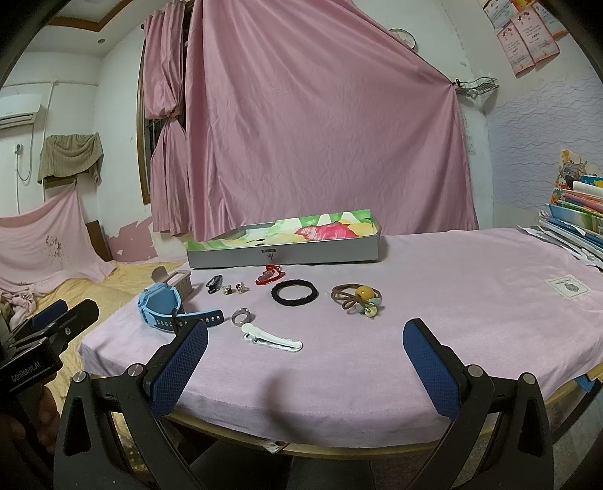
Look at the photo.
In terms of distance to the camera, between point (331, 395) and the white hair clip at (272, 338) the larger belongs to the white hair clip at (272, 338).
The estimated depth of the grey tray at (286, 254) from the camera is 35 centimeters.
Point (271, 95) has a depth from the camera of 107 centimeters.
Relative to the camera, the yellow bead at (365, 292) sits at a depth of 21 centimeters.
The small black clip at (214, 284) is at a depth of 31 centimeters.
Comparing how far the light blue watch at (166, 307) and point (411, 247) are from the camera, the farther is point (411, 247).
